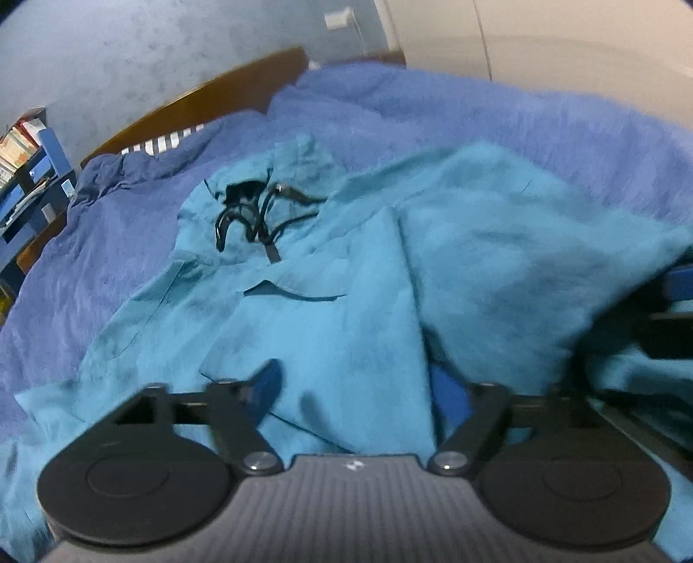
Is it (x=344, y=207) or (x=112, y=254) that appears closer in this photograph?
(x=344, y=207)

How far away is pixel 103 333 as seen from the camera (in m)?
0.342

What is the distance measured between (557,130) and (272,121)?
112.2 cm

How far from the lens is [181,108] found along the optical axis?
1.427m

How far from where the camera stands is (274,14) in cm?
139.7

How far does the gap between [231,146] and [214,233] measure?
0.918 meters

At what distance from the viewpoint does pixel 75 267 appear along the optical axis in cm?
70.0

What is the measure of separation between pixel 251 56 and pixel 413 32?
1004 mm

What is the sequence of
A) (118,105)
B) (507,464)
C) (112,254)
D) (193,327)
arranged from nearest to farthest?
(507,464) → (193,327) → (112,254) → (118,105)

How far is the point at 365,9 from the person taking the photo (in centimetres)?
156.7

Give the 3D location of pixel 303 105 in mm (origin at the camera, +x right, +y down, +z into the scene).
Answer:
(-198, -718, 1124)

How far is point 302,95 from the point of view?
3.967 feet

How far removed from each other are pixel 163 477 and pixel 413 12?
219.8 centimetres

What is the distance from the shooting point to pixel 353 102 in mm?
1033

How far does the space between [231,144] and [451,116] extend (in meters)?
0.961

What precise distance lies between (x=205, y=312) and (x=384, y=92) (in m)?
0.890

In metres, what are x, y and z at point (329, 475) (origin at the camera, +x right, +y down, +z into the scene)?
(-0.005, 0.041, 0.063)

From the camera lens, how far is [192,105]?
1.443 m

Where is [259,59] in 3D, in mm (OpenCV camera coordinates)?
(-560, -1361, 1513)

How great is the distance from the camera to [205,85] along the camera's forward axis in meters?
1.420

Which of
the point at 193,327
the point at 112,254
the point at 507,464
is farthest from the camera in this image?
the point at 112,254

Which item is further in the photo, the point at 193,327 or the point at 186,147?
the point at 186,147
